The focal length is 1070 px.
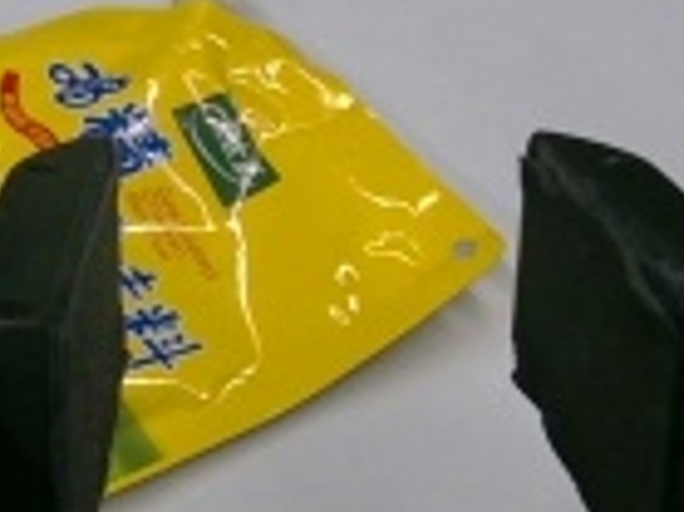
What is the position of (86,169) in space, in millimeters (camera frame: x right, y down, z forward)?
(-22, -8, 92)

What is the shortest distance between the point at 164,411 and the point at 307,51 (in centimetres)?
13.8

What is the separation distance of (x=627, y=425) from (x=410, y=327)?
7.50 inches

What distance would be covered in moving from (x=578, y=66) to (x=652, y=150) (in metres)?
0.038

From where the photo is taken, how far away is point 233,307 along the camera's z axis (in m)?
0.275

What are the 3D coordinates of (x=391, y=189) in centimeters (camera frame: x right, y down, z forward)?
(1.3, -1.8, 29.5)

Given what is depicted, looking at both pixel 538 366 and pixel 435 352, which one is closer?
pixel 538 366

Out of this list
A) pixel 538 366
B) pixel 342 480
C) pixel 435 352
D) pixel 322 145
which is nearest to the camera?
pixel 538 366

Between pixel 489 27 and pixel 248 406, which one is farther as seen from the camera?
pixel 489 27

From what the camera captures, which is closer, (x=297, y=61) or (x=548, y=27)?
(x=297, y=61)

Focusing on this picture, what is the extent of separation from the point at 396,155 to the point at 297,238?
38mm

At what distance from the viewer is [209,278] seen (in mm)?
278

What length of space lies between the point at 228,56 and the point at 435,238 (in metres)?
0.085

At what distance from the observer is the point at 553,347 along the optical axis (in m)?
0.094

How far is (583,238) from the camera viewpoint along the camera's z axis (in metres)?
0.086

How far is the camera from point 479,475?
0.265m

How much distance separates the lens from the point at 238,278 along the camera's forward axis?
280 mm

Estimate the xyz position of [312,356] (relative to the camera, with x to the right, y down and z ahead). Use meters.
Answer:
(-0.008, 0.024, 0.269)

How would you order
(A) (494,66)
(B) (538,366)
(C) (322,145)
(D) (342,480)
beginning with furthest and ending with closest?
(A) (494,66) > (C) (322,145) > (D) (342,480) > (B) (538,366)

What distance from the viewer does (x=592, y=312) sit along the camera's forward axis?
85 mm

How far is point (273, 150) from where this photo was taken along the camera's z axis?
0.303 m

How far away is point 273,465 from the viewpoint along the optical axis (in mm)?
261

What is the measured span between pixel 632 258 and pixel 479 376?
0.668ft
